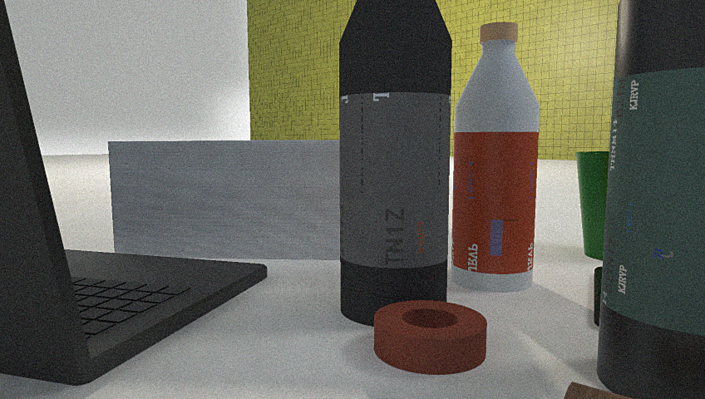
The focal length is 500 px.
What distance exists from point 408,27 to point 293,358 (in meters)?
0.206

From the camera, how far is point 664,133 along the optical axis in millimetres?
213

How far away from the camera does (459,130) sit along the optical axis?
41.0cm

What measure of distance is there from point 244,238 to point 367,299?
222 mm

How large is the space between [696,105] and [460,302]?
0.216m

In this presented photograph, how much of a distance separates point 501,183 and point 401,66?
0.139m

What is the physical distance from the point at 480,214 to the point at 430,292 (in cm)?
9.9

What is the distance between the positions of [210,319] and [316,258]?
0.591 ft

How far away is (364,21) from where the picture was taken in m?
0.314

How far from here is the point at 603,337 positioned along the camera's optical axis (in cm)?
25.1

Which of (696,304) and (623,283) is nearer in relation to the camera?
(696,304)

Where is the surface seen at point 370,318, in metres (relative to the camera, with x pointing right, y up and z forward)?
(0.012, -0.078, 0.330)

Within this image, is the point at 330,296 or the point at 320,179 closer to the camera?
the point at 330,296

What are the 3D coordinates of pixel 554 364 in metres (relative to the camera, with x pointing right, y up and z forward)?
(0.110, -0.090, 0.274)

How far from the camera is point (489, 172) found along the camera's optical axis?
1.288ft

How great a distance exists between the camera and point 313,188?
503mm

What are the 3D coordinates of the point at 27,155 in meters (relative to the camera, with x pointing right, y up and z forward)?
(-0.138, 0.019, 0.215)

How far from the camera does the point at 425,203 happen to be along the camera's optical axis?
320mm

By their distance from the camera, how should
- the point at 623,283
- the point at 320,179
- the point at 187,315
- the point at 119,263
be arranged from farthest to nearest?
the point at 320,179
the point at 119,263
the point at 187,315
the point at 623,283

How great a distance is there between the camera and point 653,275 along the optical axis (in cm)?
22.0

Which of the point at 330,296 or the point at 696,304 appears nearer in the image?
the point at 696,304

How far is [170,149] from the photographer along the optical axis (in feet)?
1.668

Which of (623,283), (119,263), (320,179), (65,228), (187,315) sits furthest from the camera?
(65,228)
